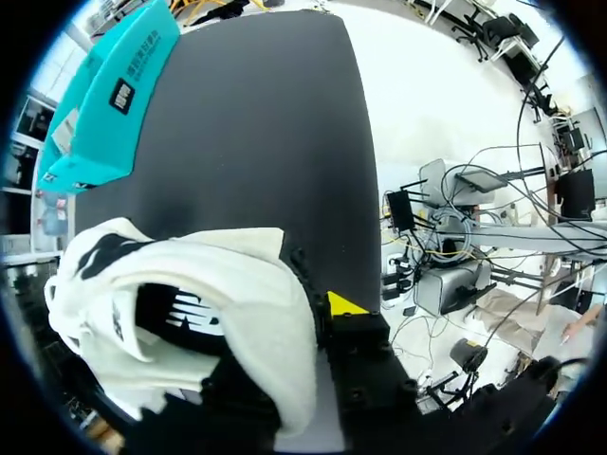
* **the point at (x=409, y=336) minus the point at (x=210, y=226) depth (inches):** 32.2
* **less depth (the point at (x=410, y=65) vs the point at (x=324, y=268)):** point at (x=324, y=268)
* **viewer distance to the point at (x=406, y=67) (inches):** 42.6
* **depth of the point at (x=190, y=194) (inches):** 10.0
